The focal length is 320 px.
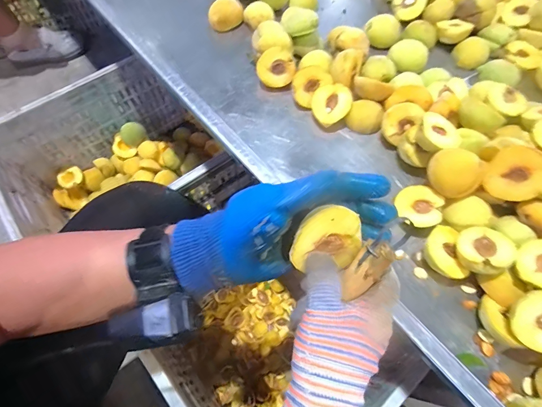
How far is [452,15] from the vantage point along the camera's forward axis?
60.1cm

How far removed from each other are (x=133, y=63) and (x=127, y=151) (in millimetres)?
225

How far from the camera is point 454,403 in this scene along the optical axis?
0.479m

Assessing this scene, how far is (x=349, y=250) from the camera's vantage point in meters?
0.270

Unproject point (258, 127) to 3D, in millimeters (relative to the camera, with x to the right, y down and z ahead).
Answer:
(-19, -115, 489)

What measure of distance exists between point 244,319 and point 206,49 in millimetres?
550

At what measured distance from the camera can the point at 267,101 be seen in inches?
20.26

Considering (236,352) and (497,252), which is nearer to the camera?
(497,252)

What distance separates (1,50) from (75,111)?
646mm

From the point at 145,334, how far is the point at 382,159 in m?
0.388

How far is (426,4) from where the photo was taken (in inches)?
23.33

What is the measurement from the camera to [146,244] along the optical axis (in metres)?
0.264

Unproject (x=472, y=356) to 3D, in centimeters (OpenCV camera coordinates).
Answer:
(22.2, 16.9, 35.4)

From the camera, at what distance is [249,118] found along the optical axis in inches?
19.60

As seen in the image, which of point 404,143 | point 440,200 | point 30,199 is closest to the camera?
point 440,200

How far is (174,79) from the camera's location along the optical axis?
1.514ft

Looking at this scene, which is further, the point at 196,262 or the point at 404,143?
the point at 404,143

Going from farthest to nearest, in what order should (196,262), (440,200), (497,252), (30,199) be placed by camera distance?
1. (30,199)
2. (440,200)
3. (497,252)
4. (196,262)

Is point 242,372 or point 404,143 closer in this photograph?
point 404,143

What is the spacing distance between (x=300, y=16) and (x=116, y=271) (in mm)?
481

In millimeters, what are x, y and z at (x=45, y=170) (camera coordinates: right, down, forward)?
(-558, -81, 793)

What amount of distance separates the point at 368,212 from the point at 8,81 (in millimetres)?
1320

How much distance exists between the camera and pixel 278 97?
0.518 m
